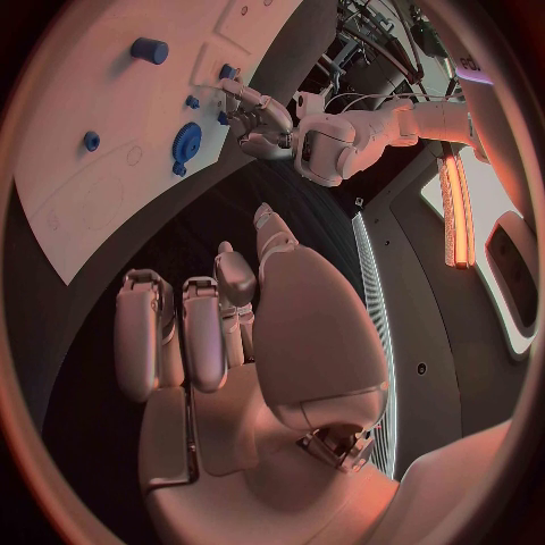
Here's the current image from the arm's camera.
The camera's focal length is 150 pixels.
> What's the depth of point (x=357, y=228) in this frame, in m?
2.491
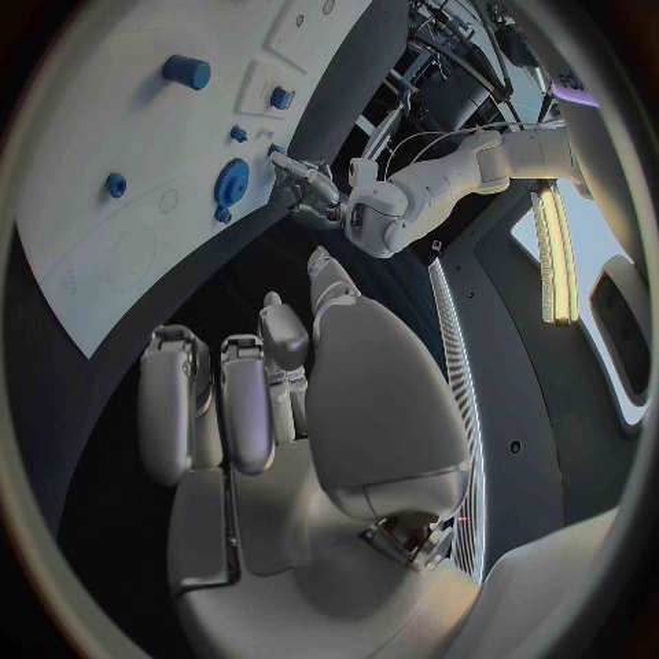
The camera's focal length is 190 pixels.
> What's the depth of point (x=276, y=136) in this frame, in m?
0.240
